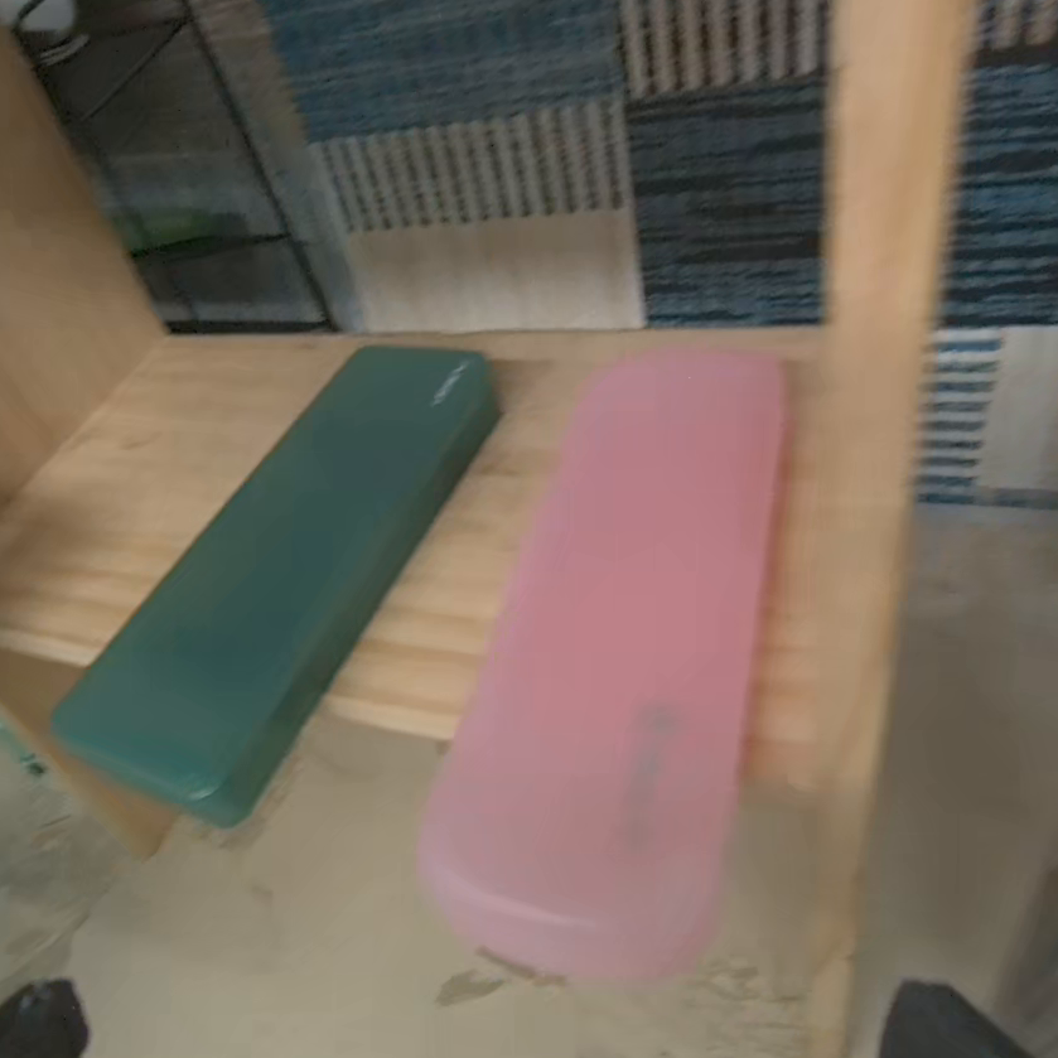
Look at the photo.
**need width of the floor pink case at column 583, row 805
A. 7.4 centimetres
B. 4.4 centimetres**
A.

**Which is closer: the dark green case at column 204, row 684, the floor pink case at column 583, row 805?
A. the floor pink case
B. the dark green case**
A.

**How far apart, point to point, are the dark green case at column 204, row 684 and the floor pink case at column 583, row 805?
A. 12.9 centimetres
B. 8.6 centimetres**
A.

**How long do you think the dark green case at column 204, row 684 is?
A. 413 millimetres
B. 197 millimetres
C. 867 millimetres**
B.

